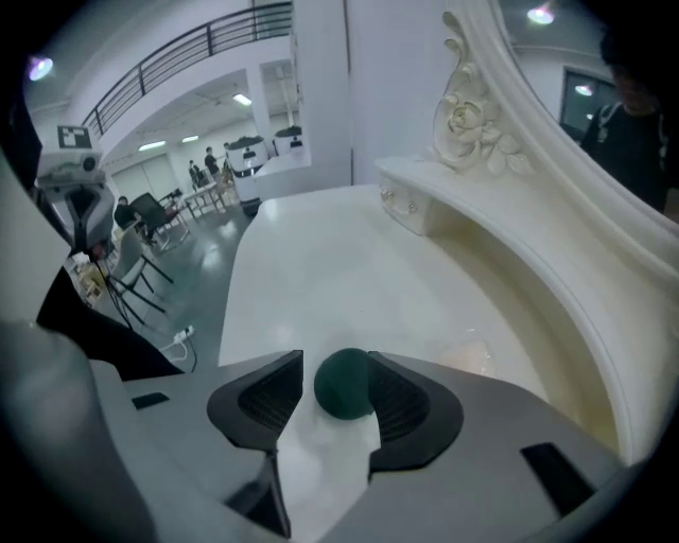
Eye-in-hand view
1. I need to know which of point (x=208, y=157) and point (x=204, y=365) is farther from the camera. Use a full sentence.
Of point (x=208, y=157) and point (x=204, y=365), the more distant from the viewpoint is point (x=208, y=157).
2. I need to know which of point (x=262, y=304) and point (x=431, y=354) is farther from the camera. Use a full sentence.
Of point (x=262, y=304) and point (x=431, y=354), the more distant from the viewpoint is point (x=262, y=304).
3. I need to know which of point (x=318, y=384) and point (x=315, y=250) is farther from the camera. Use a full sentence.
Of point (x=318, y=384) and point (x=315, y=250), the more distant from the viewpoint is point (x=315, y=250).
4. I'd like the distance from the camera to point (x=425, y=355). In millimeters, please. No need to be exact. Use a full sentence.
The distance from the camera to point (x=425, y=355) comes out to 128 millimetres.
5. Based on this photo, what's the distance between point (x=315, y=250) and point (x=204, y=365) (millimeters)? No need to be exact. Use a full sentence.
The direct distance between point (x=315, y=250) and point (x=204, y=365) works out to 1218 millimetres.
